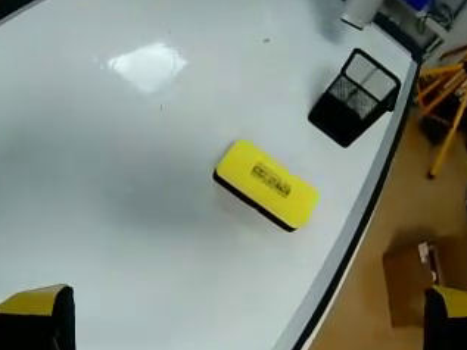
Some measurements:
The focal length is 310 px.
Based on the photo, the length of the yellow eraser at x=282, y=196 is estimated at 107 mm.
Judging by eye, the yellow eraser at x=282, y=196 is 317 mm from the camera.
